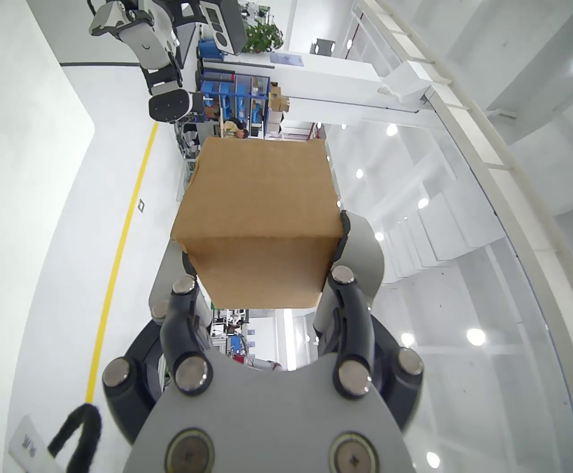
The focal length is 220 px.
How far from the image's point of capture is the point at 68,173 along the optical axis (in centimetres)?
55.6

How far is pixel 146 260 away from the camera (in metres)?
2.48

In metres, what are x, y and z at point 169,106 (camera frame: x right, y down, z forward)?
(-0.143, -0.172, 0.290)

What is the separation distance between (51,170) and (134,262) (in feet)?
6.59

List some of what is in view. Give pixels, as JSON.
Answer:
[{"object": "carton", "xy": [256, 218]}]

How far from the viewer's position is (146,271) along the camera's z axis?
2.48 m

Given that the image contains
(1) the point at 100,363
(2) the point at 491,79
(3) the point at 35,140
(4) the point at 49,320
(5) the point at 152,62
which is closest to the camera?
(5) the point at 152,62

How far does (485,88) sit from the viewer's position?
3.58 metres

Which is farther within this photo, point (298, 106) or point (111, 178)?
point (298, 106)

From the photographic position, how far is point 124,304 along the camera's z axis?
2036mm

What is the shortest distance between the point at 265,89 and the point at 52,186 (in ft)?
15.31

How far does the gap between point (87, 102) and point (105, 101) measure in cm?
23.4

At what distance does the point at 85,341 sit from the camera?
1.53 m

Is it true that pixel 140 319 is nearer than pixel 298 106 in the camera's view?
Yes

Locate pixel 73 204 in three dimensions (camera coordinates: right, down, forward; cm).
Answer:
(-132.5, -18.6, 139.0)

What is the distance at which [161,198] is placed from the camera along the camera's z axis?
2843mm

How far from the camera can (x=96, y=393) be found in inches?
62.94

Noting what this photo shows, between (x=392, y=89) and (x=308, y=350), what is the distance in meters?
9.19
